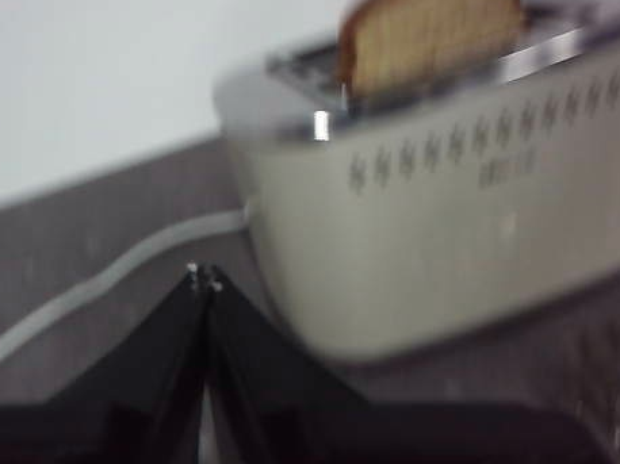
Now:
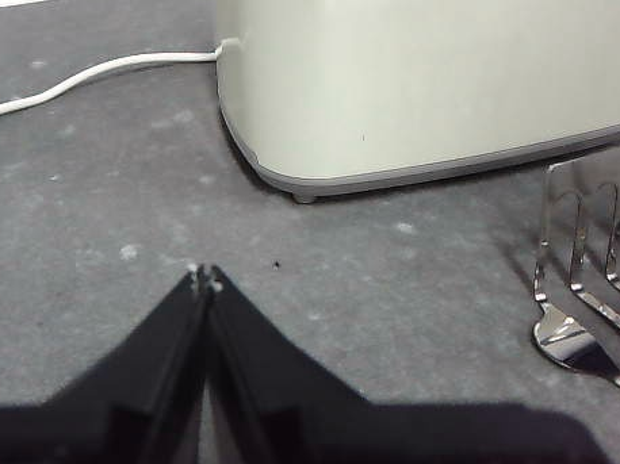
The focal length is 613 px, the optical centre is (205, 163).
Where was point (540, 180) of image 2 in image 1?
[564, 325]
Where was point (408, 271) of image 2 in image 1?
hidden
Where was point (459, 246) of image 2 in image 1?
hidden
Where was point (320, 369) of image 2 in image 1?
on the gripper
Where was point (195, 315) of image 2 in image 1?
on the gripper
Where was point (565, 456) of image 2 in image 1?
on the gripper
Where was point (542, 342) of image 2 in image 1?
out of view
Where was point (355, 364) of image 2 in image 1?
out of view
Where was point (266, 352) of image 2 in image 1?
on the gripper
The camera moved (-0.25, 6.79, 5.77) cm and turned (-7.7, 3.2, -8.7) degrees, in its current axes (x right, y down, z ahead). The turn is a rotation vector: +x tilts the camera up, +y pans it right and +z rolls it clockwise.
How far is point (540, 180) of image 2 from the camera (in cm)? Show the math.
In image 1: (564, 325)
Lens distortion: small
Corrected for the turn = (564, 325) rotated by (7.7, -3.2, 8.7) degrees = (489, 283)
Shift in y = 283 − 180 = 103 px
Pixels from centre = 283 − 163 = 120 px
Depth = (focal length × move down − pixels from centre × move ahead) / shift = (613 × 6.79 − 120 × 5.77) / 103 = (4162.27 − 692.4) / 103 = 3469.87 / 103 = 33.7 cm
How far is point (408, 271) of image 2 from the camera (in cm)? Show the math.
In image 1: hidden, so can't triangulate
Depth by eye ≈ 29.6 cm
